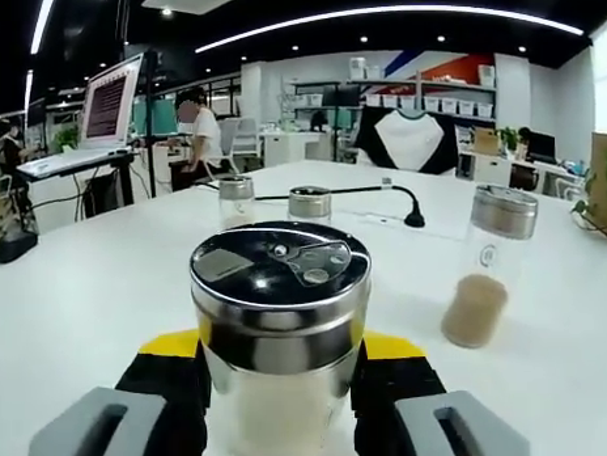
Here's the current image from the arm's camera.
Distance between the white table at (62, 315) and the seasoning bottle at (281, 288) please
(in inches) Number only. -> 10.4
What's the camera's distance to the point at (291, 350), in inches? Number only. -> 2.5
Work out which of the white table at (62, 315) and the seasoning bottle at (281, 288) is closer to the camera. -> seasoning bottle
